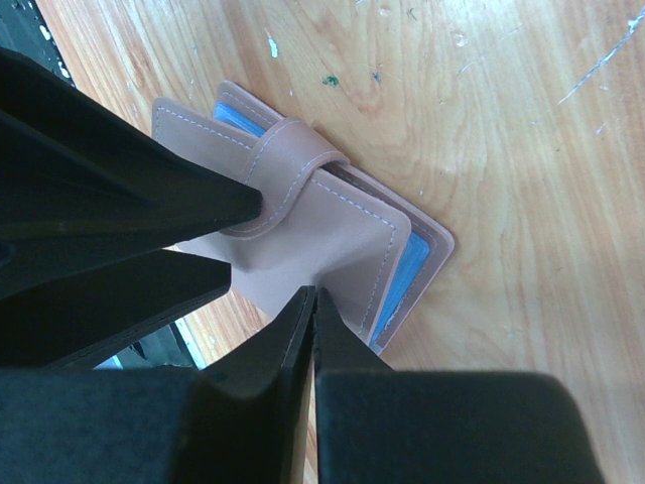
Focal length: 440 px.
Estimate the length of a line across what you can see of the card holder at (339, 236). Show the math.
True size ≈ 12.1 cm
Edges: (153, 119), (409, 311)
Size in the image = √((409 − 153)² + (311 − 119)²) = 320 px
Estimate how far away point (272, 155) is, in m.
0.137
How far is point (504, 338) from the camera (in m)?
0.137
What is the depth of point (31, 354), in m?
0.107
